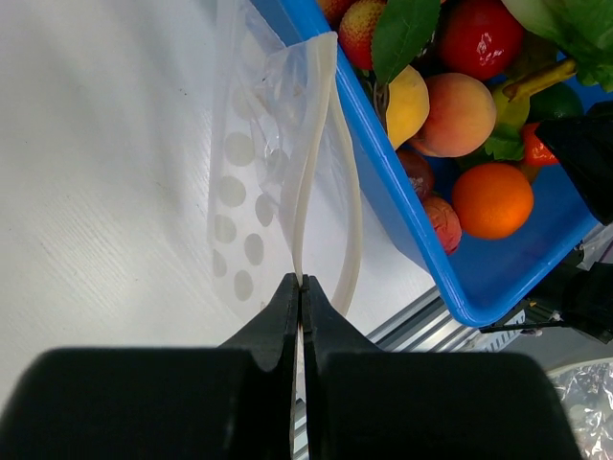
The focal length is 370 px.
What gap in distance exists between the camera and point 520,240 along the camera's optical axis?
37.0 centimetres

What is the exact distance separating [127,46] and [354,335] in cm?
29.4

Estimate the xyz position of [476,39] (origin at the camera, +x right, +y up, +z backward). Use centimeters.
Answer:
(14.6, 16.8, -32.0)

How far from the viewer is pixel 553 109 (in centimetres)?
38.5

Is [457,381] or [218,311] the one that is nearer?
[457,381]

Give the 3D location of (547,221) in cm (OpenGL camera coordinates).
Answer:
(24.0, 1.2, -37.1)

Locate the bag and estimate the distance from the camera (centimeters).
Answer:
[250, 126], 28.6 centimeters

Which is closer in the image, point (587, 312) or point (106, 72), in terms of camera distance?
point (106, 72)

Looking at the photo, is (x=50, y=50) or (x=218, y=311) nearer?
(x=50, y=50)

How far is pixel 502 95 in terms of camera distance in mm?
355

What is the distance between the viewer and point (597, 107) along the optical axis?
268 millimetres

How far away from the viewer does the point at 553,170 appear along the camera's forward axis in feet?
1.340

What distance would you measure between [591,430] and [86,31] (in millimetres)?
924

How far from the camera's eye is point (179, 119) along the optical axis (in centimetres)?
30.6

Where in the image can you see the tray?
(383, 183)

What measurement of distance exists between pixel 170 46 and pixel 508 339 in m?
0.572

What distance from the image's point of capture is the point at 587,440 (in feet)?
2.186

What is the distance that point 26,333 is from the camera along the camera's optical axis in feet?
0.987

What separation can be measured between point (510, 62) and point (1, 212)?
0.438 m
